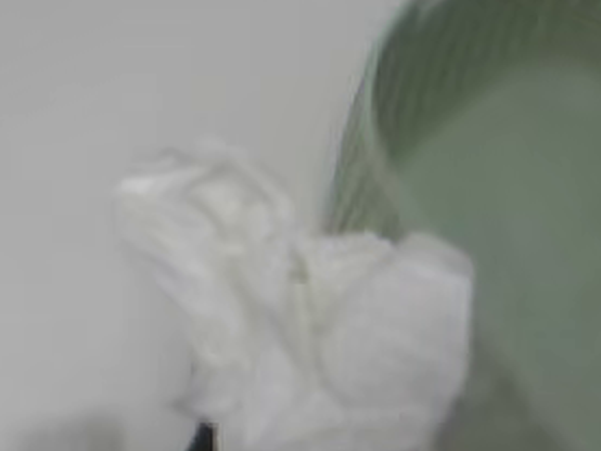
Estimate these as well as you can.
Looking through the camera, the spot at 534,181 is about 36.8 cm away.
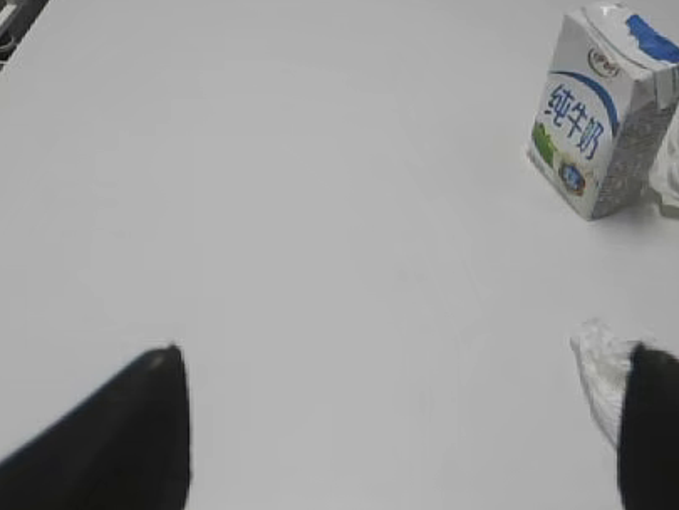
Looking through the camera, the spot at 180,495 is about 11.9 cm away.
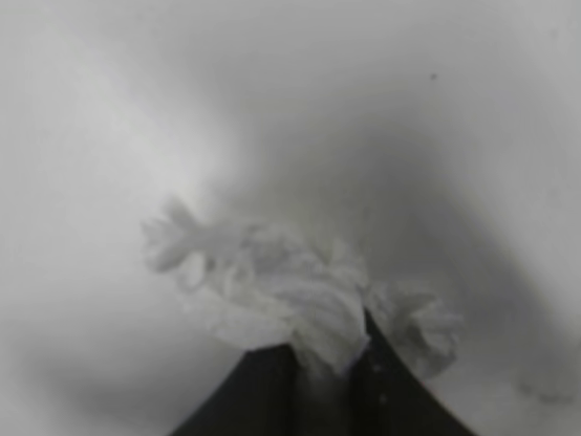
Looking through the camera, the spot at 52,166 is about 11.2 cm away.
